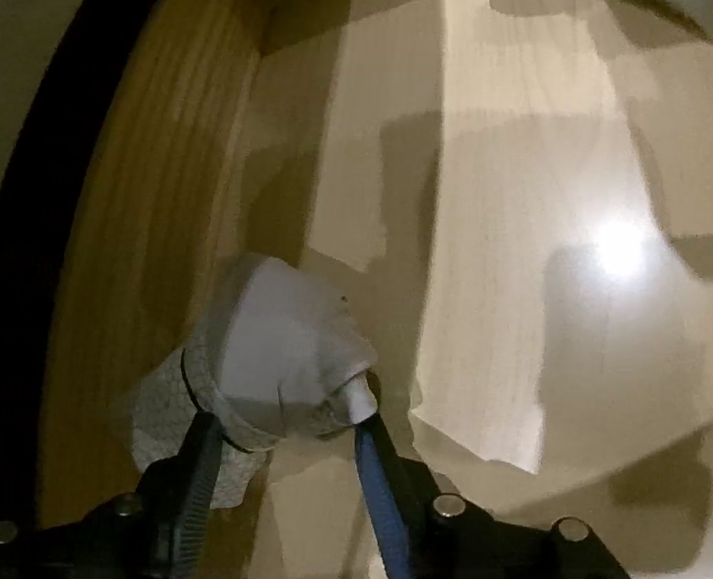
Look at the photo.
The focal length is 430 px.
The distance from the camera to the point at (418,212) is 174 millimetres.
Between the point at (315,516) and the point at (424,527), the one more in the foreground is the point at (424,527).
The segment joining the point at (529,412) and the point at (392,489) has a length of 66 millimetres.
